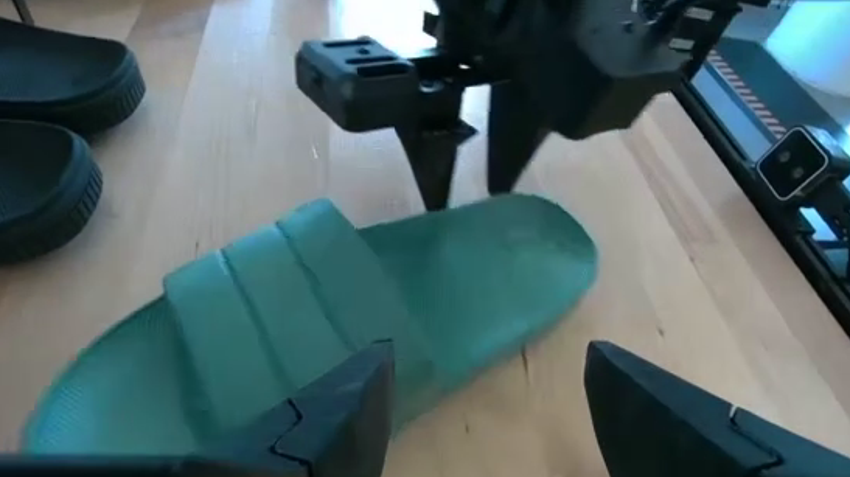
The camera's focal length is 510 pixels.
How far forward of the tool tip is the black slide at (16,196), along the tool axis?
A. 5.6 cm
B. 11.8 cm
B
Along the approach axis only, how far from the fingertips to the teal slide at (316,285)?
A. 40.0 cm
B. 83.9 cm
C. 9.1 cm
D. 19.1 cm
C
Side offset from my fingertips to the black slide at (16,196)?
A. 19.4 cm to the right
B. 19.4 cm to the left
B
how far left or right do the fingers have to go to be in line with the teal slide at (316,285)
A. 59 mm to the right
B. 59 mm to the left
B
